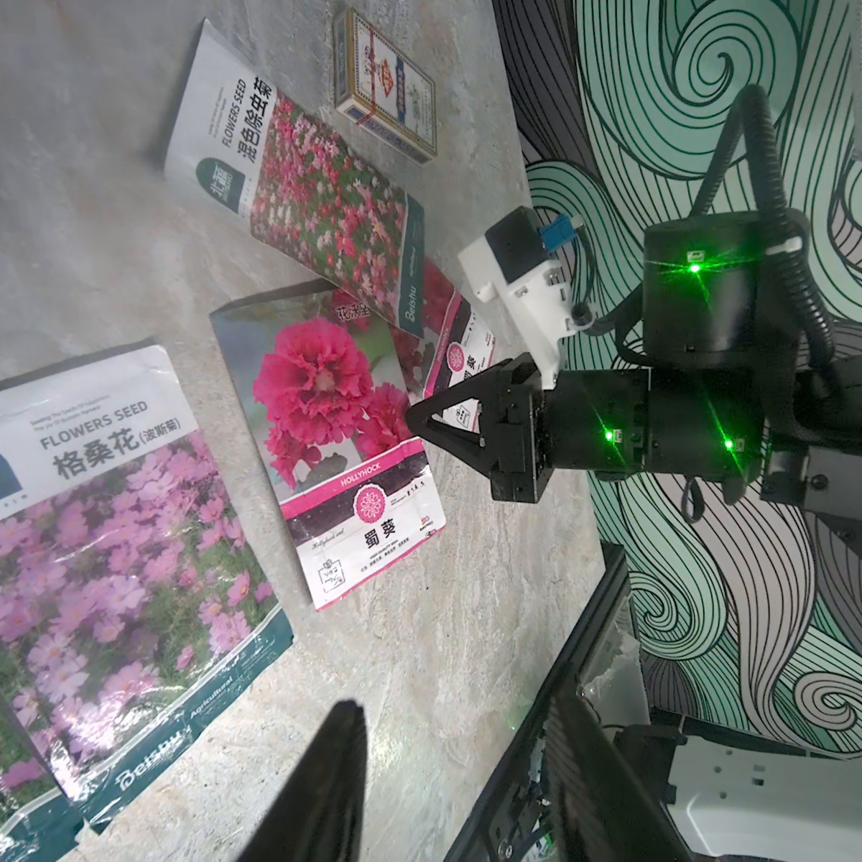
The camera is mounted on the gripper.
Question: what's the side-to-side gap from the fingers to the small box at <386, 94>
(in cm)
Answer: 5.0 centimetres left

Question: Self-check: in my camera frame, up or down to aim at the small box at <386, 94>?
Answer: up

Question: By how much should the gripper move forward to bring its tips level with the small box at <386, 94> in cm?
Answer: 35.2 centimetres

